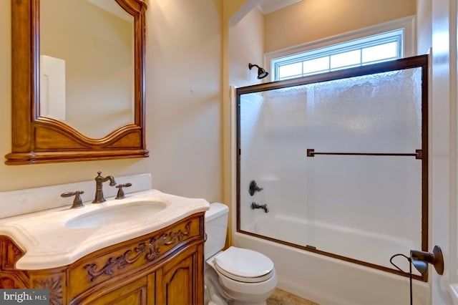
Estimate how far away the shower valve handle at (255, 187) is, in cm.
241.2
